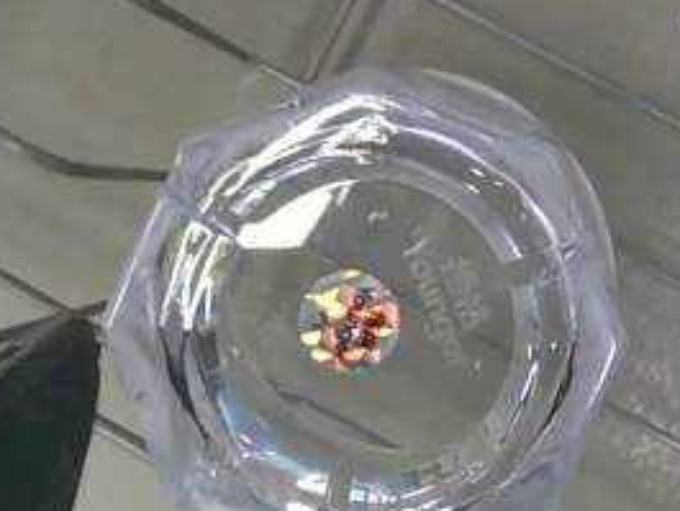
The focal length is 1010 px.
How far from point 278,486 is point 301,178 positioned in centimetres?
4.0

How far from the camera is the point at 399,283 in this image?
129 millimetres

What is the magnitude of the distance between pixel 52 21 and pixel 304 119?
0.457 feet

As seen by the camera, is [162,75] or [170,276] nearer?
[170,276]

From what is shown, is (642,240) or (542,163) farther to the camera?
(642,240)

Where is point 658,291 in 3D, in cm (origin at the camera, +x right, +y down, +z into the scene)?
(7.5, 0.9, 23.3)

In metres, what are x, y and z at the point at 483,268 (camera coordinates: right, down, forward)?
(0.018, 0.002, 0.127)

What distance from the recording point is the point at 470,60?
0.233m

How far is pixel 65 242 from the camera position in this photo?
25.3 cm

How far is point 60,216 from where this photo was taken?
0.830 ft

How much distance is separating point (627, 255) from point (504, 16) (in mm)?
63

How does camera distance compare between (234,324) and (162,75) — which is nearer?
(234,324)

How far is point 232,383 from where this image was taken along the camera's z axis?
0.134m

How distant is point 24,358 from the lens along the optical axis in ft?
0.416

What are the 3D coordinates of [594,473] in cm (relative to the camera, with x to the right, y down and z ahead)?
(6.1, 5.2, 24.0)

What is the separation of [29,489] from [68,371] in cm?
1.8

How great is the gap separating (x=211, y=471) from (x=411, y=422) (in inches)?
1.07

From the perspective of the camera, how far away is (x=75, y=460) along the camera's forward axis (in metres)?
0.145

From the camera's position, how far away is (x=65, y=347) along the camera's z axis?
0.456 feet

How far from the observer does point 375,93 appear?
5.08 inches

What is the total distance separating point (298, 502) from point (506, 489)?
0.089ft
